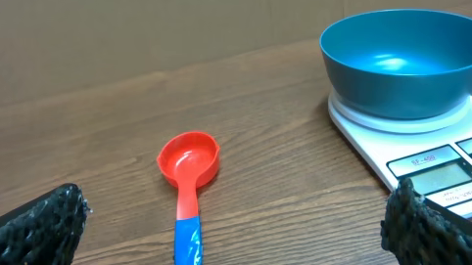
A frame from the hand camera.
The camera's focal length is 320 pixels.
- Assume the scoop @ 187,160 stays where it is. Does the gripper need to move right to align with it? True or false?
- False
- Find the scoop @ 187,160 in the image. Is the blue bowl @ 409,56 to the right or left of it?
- Right
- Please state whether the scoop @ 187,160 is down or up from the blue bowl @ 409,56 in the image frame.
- Down
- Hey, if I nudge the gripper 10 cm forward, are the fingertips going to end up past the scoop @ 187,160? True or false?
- False
